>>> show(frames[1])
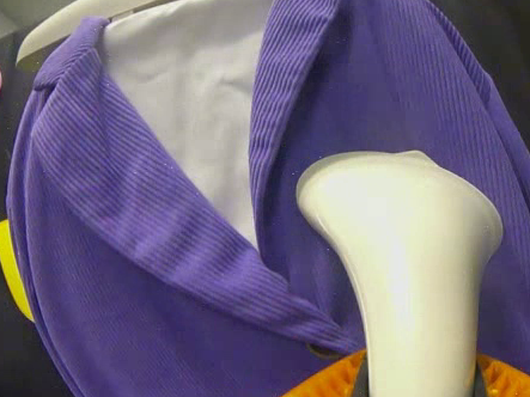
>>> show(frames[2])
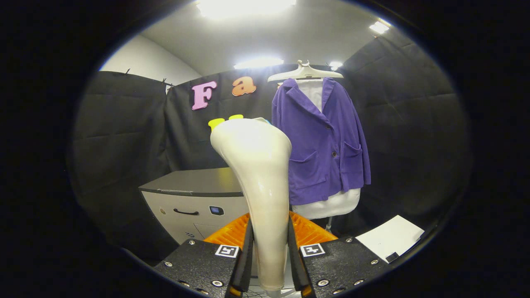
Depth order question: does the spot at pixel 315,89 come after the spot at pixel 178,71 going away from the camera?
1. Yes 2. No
2.
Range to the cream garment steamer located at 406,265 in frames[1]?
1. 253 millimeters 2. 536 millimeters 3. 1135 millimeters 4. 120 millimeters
4.
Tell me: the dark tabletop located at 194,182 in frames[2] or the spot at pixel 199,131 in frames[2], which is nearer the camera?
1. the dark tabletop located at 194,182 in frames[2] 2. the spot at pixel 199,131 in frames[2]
1.
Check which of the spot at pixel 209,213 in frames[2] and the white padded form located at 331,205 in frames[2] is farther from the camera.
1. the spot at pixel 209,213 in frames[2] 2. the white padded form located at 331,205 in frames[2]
2.
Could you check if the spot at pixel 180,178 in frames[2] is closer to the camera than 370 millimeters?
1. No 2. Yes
1.
